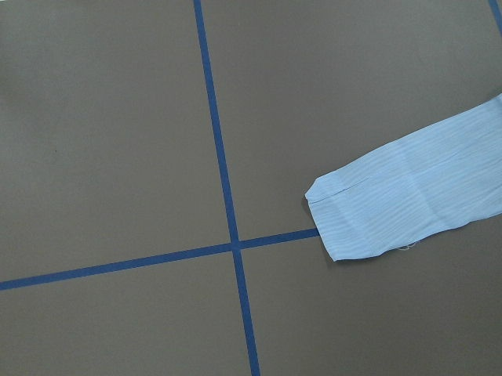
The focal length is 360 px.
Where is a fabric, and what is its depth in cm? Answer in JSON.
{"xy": [431, 182], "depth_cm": 44.9}
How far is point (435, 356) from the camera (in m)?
0.412
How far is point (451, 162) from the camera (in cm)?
45.3
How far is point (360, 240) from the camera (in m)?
0.434
